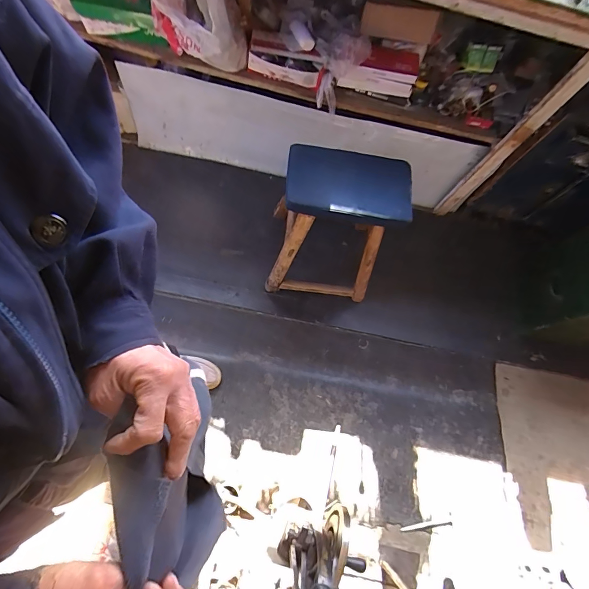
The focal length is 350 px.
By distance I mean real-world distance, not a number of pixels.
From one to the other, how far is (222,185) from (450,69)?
834mm

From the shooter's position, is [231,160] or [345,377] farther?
[231,160]

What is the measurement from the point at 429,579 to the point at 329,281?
0.968m

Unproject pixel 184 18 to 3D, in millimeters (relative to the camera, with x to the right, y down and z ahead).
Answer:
(-273, -682, 867)

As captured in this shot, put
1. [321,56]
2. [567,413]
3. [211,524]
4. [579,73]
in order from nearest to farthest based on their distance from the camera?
[211,524]
[579,73]
[321,56]
[567,413]

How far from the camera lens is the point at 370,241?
3.284 feet

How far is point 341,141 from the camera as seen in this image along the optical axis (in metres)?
1.216

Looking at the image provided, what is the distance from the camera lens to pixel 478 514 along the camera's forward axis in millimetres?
1084

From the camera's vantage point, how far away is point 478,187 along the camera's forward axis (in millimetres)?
1228

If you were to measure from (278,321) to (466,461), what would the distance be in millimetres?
759

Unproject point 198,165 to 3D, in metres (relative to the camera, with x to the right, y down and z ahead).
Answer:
(-0.358, -0.482, 1.314)

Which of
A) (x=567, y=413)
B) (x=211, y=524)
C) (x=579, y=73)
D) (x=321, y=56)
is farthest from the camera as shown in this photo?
(x=567, y=413)

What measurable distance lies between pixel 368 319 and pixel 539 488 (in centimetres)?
75.1

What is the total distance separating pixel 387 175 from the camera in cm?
91.6

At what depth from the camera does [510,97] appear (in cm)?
105.0

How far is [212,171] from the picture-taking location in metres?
1.318

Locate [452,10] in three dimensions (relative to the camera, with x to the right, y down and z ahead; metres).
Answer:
(0.436, -0.780, 0.967)

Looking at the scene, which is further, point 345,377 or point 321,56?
point 345,377

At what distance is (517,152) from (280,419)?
108.6 cm

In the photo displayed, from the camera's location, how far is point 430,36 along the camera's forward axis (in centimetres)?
106.1

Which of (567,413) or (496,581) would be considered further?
(567,413)

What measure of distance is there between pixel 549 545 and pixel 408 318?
0.789 m

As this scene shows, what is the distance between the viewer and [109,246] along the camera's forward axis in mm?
303
